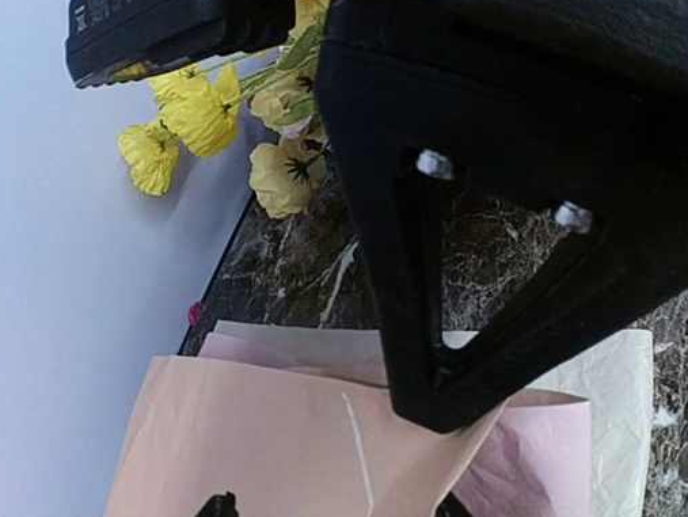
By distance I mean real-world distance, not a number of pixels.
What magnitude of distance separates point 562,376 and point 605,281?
0.14 meters

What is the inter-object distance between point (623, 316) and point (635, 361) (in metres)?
0.13

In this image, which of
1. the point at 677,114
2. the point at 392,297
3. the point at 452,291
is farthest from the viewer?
the point at 452,291

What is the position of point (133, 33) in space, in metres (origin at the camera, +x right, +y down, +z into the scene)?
(-0.041, -0.045, 0.079)

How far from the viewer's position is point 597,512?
0.14 meters

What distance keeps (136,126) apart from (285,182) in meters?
0.12

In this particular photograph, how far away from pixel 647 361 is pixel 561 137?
0.16 meters

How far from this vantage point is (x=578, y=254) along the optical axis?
70 mm

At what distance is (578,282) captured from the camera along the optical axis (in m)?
0.07

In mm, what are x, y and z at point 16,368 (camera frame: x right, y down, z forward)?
(-233, 78, 269)

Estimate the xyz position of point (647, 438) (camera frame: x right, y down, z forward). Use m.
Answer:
(0.120, 0.070, 0.147)

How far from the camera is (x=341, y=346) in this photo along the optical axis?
26.3cm

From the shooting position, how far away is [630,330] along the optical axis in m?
0.17

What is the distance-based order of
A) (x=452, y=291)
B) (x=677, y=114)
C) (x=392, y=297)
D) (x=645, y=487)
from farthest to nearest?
(x=452, y=291) > (x=645, y=487) > (x=392, y=297) > (x=677, y=114)

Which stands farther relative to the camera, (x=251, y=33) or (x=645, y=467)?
(x=645, y=467)

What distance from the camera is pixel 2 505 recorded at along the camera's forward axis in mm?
242

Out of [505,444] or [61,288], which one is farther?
[61,288]

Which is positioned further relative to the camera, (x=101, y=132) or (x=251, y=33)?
(x=101, y=132)

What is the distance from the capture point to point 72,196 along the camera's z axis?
0.31 m

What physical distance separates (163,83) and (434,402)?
270 mm

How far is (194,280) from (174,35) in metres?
0.34

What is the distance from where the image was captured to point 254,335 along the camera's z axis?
1.018 feet

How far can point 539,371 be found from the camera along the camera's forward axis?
81 millimetres
